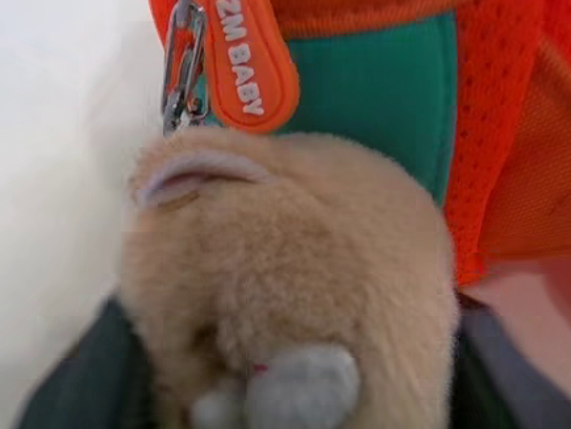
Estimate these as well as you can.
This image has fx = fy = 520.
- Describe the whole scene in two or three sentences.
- A fuzzy tan plush toy fills much of the lower part of the view, with dark, blurry shapes at both lower edges that look like gripper fingers. Behind it is an orange and green fabric item with a metal clip and an orange tag. The left side of the background is a plain, pale surface.
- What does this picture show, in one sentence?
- It shows a close-up of a tan plush toy in front of an orange and green fabric item that has an orange tag and a metal clip.
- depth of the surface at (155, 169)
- about 74 millimeters
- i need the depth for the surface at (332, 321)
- about 66 millimeters
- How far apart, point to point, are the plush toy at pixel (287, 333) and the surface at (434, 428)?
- about 22 millimeters
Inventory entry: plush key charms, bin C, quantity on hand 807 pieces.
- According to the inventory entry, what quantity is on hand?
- 807 pieces
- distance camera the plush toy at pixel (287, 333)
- about 67 millimeters
